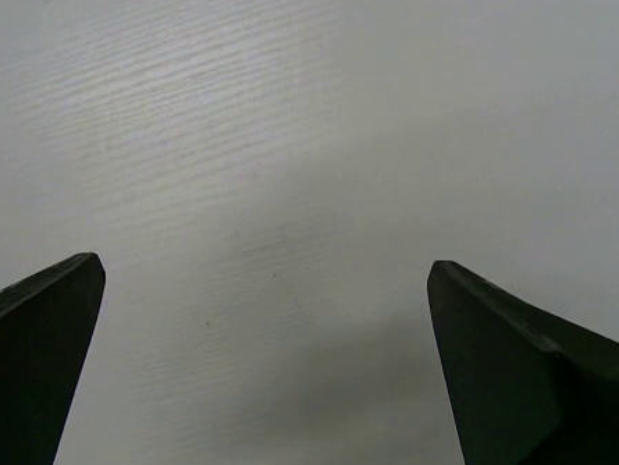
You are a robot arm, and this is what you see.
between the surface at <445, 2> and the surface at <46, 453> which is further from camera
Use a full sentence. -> Between the surface at <445, 2> and the surface at <46, 453>, the object deeper in the scene is the surface at <445, 2>.
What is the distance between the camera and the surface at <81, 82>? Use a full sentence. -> In this image, the depth of the surface at <81, 82> is roughly 261 millimeters.
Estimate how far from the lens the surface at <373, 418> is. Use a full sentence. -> In camera coordinates, the surface at <373, 418> has a depth of 275 millimeters.
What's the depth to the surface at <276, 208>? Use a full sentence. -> The camera sees the surface at <276, 208> at a depth of 267 millimeters.
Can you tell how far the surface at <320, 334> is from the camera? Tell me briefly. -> The depth at the surface at <320, 334> is 272 millimeters.
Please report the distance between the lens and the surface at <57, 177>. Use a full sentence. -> The estimated depth of the surface at <57, 177> from the camera is 263 millimeters.
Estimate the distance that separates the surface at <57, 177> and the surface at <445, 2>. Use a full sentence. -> Measured point to point, the surface at <57, 177> and the surface at <445, 2> are 209 millimeters apart.
